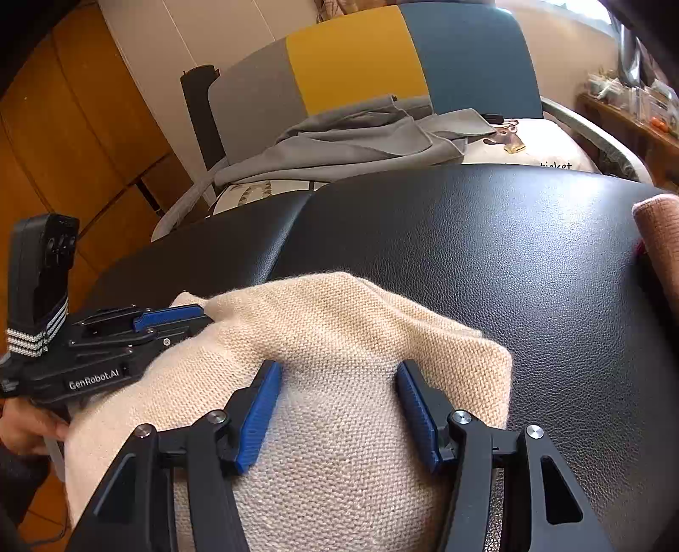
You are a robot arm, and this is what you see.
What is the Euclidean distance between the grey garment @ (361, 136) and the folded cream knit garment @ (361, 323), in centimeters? Best guess: 62.0cm.
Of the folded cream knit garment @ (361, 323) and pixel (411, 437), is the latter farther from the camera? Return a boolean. false
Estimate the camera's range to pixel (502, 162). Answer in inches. Pixel (502, 162) sits about 16.3in away.
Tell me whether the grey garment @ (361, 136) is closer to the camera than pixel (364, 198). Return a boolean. false
